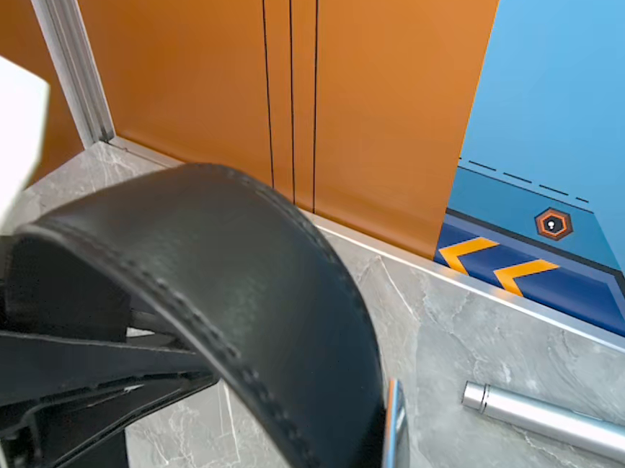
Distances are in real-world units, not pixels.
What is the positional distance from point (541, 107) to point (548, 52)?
0.180 ft

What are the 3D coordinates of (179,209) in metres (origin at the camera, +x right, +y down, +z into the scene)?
(-0.022, -0.004, 0.086)

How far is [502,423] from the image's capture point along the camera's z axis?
1.679 feet

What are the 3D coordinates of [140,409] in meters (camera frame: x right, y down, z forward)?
(-0.058, 0.057, 0.174)

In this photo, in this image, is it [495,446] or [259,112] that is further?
[259,112]

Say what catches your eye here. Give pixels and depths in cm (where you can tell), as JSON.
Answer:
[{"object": "silver microphone", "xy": [578, 432], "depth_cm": 47.4}, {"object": "strap", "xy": [262, 302]}]

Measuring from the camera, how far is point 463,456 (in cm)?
48.8

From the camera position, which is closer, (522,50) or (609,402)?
(522,50)

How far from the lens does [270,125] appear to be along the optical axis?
2.364 ft

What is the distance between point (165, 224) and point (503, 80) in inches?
20.31

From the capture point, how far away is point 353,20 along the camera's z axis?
56.6cm

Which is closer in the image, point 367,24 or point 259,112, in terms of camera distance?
point 367,24

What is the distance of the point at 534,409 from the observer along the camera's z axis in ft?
1.61

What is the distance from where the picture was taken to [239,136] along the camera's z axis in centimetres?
76.1

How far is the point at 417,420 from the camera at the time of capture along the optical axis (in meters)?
0.52

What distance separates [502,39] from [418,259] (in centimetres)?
30.0

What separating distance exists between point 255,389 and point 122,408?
11.5cm

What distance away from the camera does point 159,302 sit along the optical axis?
0.243 ft
